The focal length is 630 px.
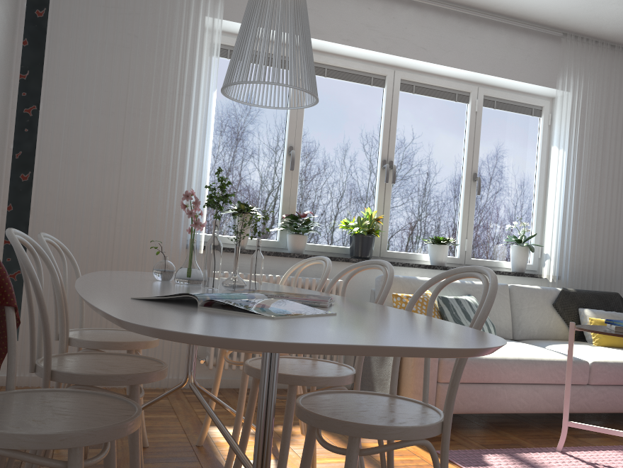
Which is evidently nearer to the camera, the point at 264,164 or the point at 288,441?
the point at 288,441

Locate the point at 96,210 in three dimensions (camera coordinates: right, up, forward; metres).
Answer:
(-1.32, 0.14, 3.86)

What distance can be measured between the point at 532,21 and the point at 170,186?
3.11 metres

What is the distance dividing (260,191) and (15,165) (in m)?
1.60

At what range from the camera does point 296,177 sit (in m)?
4.61

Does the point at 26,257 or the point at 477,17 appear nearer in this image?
the point at 26,257

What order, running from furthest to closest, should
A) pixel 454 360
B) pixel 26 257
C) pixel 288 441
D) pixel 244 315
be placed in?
pixel 454 360, pixel 288 441, pixel 26 257, pixel 244 315

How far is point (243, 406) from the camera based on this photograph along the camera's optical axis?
2631mm

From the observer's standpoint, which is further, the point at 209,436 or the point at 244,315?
the point at 209,436

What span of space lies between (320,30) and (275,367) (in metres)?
3.43

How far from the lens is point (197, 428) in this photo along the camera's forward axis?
317 centimetres

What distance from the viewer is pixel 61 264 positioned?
3.79 meters

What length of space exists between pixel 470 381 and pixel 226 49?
277cm

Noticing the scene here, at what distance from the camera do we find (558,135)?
5.04m

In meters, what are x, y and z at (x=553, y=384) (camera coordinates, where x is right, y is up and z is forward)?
(1.44, -0.90, 3.72)

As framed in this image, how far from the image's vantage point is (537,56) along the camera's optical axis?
5.06m

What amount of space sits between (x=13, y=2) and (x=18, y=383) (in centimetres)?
218

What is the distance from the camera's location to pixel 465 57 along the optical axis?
484cm

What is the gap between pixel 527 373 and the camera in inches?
143

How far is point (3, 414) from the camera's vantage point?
1.35 m

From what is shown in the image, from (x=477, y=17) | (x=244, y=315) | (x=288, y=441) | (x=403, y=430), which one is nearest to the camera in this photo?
(x=244, y=315)

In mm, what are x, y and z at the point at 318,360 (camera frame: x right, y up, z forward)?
(26, -490, 2426)

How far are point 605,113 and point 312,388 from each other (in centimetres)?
398
